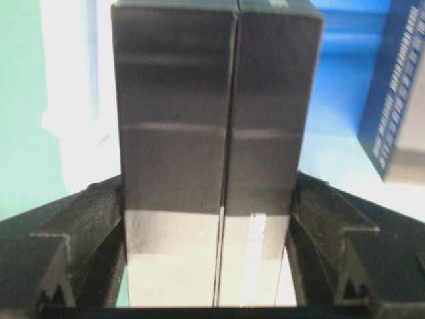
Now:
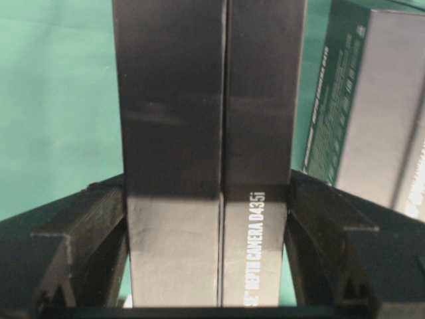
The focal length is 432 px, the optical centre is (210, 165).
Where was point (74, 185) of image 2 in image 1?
hidden
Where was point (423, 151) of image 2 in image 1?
hidden
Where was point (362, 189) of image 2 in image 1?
hidden
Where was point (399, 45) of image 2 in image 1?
hidden
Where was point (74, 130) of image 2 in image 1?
hidden
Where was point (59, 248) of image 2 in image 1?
on the gripper
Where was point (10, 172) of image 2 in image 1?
hidden
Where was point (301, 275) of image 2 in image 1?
on the gripper
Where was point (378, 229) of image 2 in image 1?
on the gripper
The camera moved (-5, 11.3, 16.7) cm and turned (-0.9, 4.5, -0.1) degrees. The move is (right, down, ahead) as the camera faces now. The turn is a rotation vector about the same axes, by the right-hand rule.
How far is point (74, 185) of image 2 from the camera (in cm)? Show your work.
In image 1: hidden, so can't triangulate
Estimated depth ~ 33.7 cm
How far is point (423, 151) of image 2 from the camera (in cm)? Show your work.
In image 1: hidden, so can't triangulate
Estimated depth ~ 22.0 cm
